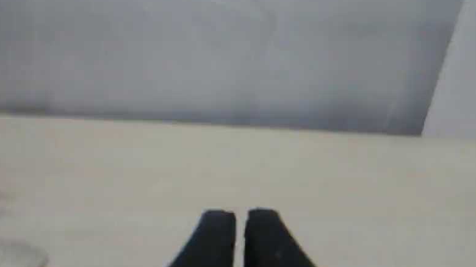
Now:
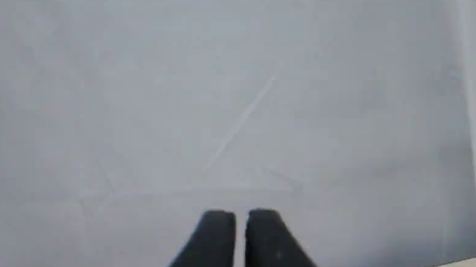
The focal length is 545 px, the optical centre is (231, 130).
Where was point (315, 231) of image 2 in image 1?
[273, 69]
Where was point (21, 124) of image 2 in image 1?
out of view
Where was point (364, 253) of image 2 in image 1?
[313, 103]
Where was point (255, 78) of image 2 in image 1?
out of view
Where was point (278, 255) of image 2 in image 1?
on the gripper
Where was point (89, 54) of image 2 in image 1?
out of view
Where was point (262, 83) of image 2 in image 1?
out of view
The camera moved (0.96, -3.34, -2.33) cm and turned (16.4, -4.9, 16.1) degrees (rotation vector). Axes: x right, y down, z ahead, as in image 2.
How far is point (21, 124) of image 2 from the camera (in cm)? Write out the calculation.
In image 1: out of view, so can't triangulate
Estimated depth ≈ 69.7 cm
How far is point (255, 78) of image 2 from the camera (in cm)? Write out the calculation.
In image 1: out of view, so can't triangulate
Estimated depth ≈ 70.2 cm
